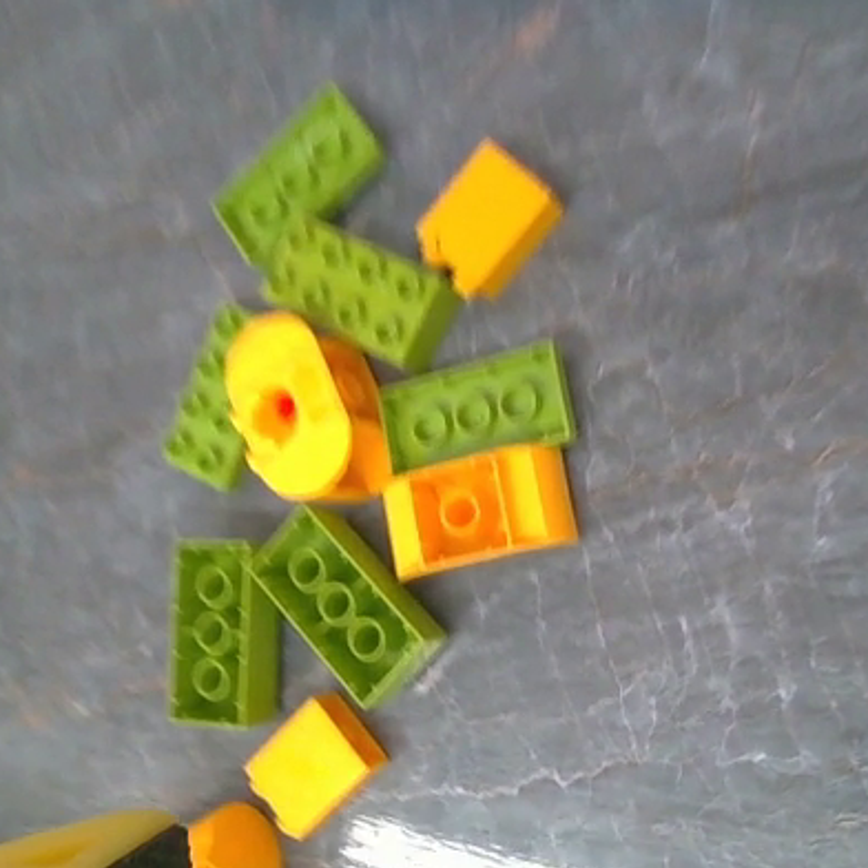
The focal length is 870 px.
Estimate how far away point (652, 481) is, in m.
0.28
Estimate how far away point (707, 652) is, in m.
0.27
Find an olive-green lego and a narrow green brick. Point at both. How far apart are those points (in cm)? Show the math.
Olive-green lego: pixel (355, 288), depth ≈ 29.2 cm
Narrow green brick: pixel (315, 164), depth ≈ 31.3 cm
Gap in the image plane ≈ 5.4 cm
Depth gap = 31.3 − 29.2 = 2.1 cm
Total distance = √(gap in the image plane² + depth gap²) = √(5.4² + 2.1²) = 5.8 cm
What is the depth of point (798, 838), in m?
0.26
